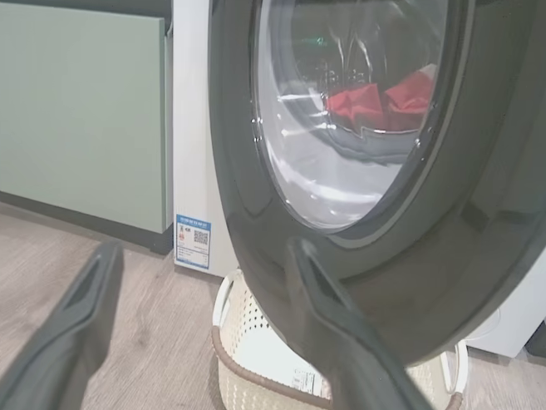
Point to the blue-white sticker, then give the depth in mm. [194, 234], 769 millimetres
